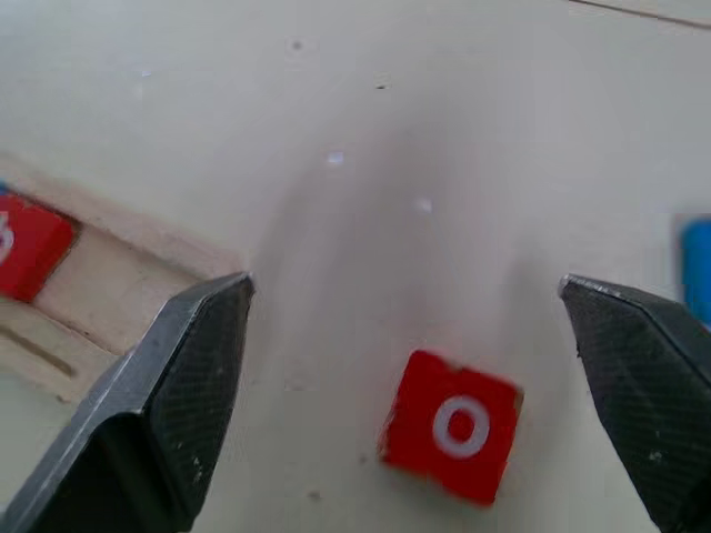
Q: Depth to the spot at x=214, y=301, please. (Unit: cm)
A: 7.9 cm
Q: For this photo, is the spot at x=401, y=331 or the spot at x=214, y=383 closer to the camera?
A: The spot at x=214, y=383
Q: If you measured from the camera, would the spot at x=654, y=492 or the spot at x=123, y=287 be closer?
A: The spot at x=654, y=492
